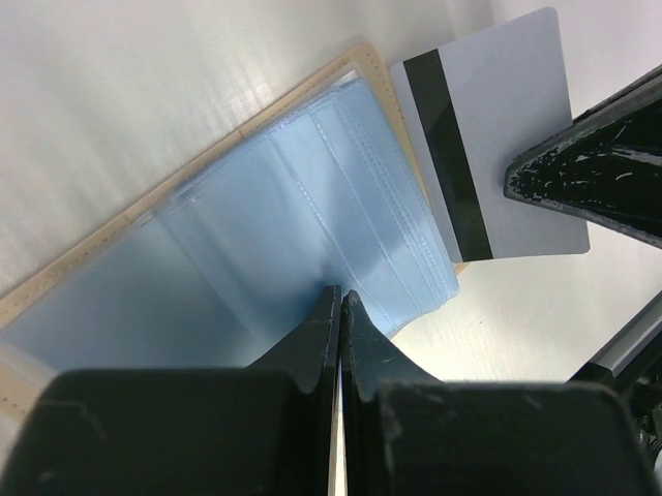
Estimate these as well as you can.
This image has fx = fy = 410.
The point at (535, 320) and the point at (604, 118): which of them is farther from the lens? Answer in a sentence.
Out of the point at (535, 320) and the point at (604, 118), the one further from the camera is the point at (535, 320).

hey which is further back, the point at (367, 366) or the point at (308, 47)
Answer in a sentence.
Checking the point at (367, 366) against the point at (308, 47), the farther from the camera turns out to be the point at (308, 47).

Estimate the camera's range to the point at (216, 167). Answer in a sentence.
The camera's distance to the point at (216, 167) comes out to 12.4 cm.

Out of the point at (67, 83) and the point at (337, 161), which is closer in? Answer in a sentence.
Comparing the point at (67, 83) with the point at (337, 161), the nearer to the camera is the point at (67, 83).

